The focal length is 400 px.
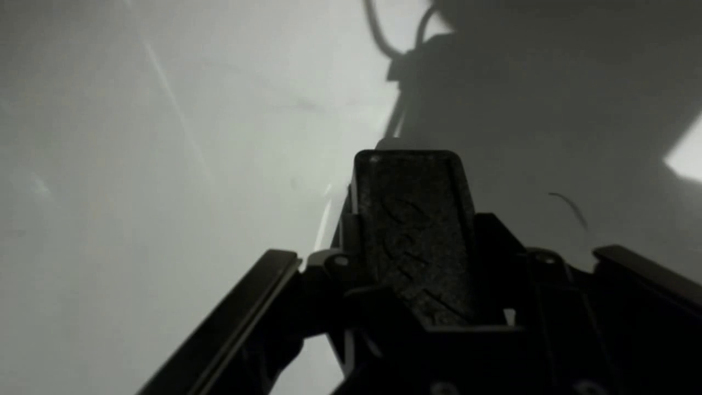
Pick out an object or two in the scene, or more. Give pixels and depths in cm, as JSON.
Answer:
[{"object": "black eraser", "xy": [411, 203], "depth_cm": 16.0}]

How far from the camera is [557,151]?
9.87 inches

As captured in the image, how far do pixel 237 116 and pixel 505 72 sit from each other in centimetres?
17.5

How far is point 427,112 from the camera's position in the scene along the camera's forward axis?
25.8 centimetres

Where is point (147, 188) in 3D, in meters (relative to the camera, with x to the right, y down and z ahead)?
(-0.117, -0.005, 0.231)

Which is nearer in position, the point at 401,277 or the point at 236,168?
the point at 401,277

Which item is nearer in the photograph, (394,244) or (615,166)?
(394,244)

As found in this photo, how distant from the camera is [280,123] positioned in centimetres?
25.1

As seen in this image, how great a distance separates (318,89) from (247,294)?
0.183 m

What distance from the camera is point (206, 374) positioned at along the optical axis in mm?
80

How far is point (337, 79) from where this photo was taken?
0.263 meters

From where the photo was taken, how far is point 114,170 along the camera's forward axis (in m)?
0.237

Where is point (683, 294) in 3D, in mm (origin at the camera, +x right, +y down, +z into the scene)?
(89, 26, 107)

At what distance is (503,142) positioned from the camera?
25.3cm

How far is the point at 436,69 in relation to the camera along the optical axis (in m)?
0.264

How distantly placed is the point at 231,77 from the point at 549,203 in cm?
21.5

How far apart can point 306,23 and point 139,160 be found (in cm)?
13.9
